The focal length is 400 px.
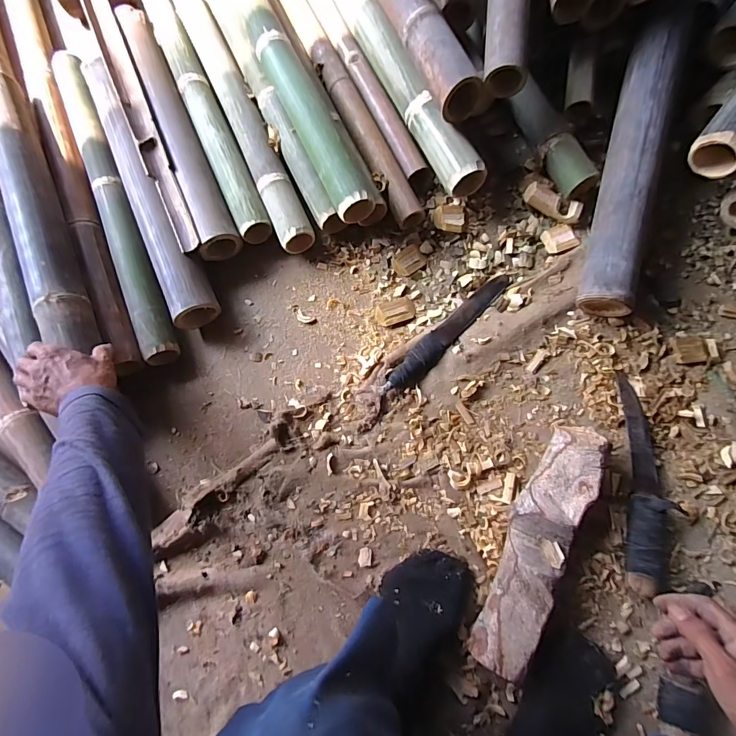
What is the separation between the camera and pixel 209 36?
0.762 meters

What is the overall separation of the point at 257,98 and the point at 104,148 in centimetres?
29.2

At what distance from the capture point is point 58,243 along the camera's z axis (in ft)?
2.055

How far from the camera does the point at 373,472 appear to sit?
1.983 feet

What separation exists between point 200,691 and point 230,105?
951 mm

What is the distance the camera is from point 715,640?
395 mm

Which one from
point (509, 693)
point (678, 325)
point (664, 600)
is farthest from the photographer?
point (678, 325)

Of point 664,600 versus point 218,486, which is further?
point 218,486

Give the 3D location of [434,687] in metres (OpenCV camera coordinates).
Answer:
(0.088, 0.424, 0.525)

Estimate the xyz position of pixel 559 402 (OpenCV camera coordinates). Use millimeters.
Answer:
(292, 52, 604)

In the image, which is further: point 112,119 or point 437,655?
point 112,119

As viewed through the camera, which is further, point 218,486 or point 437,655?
point 218,486

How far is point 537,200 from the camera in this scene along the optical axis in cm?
65.3

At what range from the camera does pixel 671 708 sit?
0.490 metres

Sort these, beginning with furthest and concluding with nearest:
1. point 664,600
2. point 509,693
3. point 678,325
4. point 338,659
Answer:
point 678,325 > point 509,693 > point 664,600 > point 338,659

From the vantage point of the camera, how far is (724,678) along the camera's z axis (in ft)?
1.203

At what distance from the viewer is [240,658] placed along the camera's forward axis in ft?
1.862

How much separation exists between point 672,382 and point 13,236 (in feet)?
3.394

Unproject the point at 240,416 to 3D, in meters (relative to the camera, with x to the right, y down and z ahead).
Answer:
(-0.210, 0.080, 0.650)

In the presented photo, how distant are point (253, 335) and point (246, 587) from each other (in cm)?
39.2

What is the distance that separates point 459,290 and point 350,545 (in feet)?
1.427

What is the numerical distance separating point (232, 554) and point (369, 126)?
73.5 cm

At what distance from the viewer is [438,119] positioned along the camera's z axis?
62.8cm
